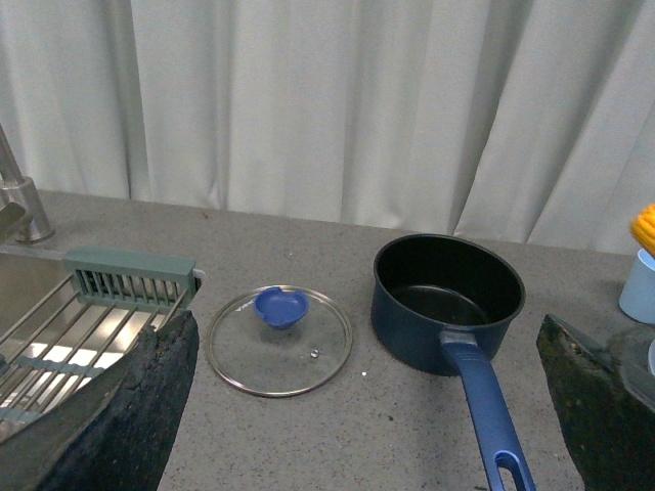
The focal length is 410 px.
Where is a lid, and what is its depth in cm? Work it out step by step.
Location: (285, 357)
Edge pixels: (208, 341), (351, 341)
Apparent size = 351 - 208 = 143 px
Physical size ≈ 16.5 cm
Distance from the camera = focal length * physical size / apparent size = 410 * 16.5 / 143 = 47.3 cm
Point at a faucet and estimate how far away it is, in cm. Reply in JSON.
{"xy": [24, 215], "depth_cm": 57.5}
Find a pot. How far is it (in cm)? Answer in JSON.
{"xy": [448, 299], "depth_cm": 55.1}
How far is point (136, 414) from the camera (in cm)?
7.2
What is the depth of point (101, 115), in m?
0.662
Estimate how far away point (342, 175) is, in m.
0.671
